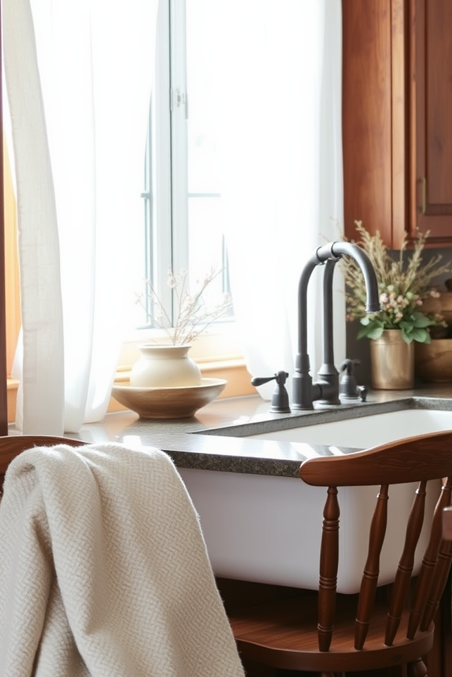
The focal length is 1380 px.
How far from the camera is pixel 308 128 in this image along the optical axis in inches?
149

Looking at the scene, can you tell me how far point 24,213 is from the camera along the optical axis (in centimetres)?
298

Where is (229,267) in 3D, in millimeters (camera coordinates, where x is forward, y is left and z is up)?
(3692, -9, 192)

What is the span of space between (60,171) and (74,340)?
15.3 inches

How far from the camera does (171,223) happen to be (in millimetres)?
3721

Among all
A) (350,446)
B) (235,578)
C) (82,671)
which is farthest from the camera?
(350,446)

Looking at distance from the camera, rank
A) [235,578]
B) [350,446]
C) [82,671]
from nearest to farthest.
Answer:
[82,671]
[235,578]
[350,446]

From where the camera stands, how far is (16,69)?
2.93 m

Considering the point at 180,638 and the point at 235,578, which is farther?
the point at 235,578

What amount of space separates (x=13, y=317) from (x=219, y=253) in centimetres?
81

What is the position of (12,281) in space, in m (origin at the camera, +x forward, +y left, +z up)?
(3.25, 0.50, 0.14)

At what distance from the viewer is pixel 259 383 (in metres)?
3.50

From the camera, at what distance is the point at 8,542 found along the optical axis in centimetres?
221

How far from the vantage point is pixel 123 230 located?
328 centimetres

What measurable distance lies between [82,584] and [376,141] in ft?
7.14

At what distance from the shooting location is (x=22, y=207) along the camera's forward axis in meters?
2.98

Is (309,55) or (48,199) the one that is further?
(309,55)

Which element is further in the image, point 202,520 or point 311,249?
point 311,249

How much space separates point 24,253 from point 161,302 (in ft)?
2.43

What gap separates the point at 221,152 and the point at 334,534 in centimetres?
148

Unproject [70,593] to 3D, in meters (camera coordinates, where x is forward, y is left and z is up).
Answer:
(2.14, 0.24, -0.39)

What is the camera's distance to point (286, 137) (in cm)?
373

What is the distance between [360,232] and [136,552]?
1965 mm
